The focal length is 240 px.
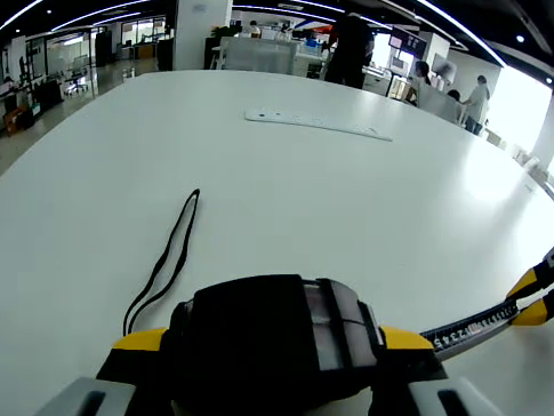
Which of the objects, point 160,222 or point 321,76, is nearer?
point 160,222

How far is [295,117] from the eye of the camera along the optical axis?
437mm

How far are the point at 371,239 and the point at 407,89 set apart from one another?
3.461 m

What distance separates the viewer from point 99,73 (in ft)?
11.928

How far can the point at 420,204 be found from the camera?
0.904 feet

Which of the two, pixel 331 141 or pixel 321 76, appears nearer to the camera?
pixel 331 141

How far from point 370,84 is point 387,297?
3.364 metres

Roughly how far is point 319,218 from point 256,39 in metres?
1.556

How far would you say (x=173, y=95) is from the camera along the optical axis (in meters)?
0.490

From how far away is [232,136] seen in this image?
33.4cm

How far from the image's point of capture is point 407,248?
0.680 ft

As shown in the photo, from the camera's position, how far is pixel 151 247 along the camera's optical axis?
16.8cm

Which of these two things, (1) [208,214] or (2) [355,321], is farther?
(1) [208,214]

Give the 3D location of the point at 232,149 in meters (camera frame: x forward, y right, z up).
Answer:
(0.303, -0.058, 0.077)

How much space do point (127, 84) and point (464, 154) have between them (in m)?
1.100

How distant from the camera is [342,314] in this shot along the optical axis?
0.065m

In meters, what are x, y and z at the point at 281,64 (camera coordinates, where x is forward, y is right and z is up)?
(1.367, 0.025, 0.934)

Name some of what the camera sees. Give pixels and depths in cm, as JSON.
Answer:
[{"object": "black tape measure case", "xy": [270, 343], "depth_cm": 5.5}]
